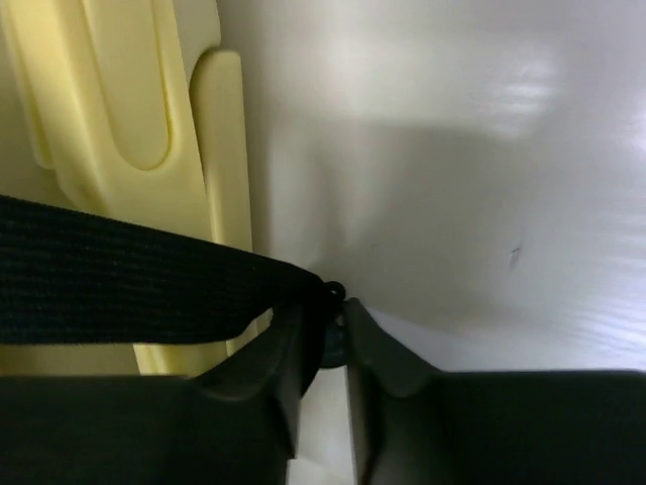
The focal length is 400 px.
camera-to-black strap at (121,279) distance = 8.7 cm
farther object (the surface at (582,250) | the yellow shell at (111,91)) = The surface at (582,250)
3D distance between the black strap at (121,279) and the yellow shell at (111,91) = 4.0 cm
farther object (the surface at (294,273) | the surface at (267,391)) = The surface at (294,273)
the surface at (598,278)-the surface at (328,329) closer to camera = The surface at (598,278)
the surface at (131,170) distance from viewpoint = 8.9 cm
spatial distance the surface at (582,250) to the surface at (328,329) = 8.8 cm
depth to the surface at (405,183) = 12.6 cm
